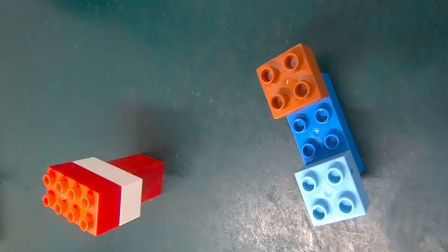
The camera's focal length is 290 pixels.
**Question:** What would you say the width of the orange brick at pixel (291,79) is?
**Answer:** 3.4 centimetres

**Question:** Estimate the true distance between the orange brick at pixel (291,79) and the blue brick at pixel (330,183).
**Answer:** 6.0 centimetres

